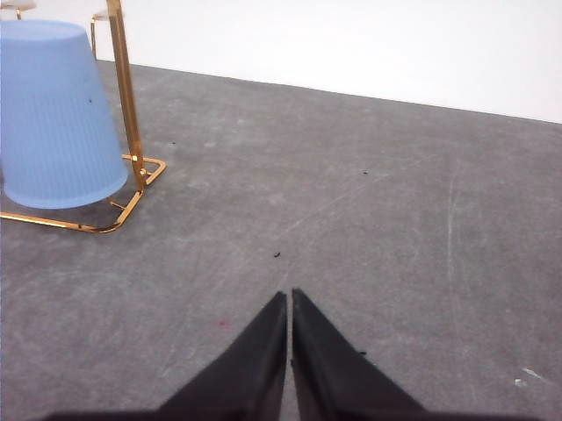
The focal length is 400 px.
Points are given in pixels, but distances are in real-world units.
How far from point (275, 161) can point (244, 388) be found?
39.2 cm

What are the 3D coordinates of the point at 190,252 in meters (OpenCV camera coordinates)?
(-0.077, 0.034, 0.311)

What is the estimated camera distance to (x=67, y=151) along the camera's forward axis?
10.31 inches

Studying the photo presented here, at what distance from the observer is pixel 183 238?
1.068 feet

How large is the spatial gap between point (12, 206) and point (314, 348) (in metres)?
0.348

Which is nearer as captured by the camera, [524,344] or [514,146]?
[524,344]

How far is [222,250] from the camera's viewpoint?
31.6 cm

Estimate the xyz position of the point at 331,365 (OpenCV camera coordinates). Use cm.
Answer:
(0.9, 3.1, 7.9)

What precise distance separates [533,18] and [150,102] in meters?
0.567

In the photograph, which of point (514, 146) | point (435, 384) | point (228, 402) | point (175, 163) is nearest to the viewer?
point (228, 402)

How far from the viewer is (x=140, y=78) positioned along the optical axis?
2.152ft

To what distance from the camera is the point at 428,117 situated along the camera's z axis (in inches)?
24.86

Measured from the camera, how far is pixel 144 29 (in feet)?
2.255

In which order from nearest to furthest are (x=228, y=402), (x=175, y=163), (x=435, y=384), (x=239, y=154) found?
1. (x=228, y=402)
2. (x=435, y=384)
3. (x=175, y=163)
4. (x=239, y=154)

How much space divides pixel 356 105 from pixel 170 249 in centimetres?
44.3

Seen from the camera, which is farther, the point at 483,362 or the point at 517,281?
the point at 517,281

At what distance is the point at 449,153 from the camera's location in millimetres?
516

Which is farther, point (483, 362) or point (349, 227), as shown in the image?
point (349, 227)

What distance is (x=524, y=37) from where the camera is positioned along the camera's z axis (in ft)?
1.942

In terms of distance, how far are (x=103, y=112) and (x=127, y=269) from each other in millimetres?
112

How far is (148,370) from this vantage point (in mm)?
225

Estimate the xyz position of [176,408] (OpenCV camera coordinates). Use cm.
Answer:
(-1.9, 3.3, 6.7)

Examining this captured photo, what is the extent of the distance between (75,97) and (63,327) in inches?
5.65
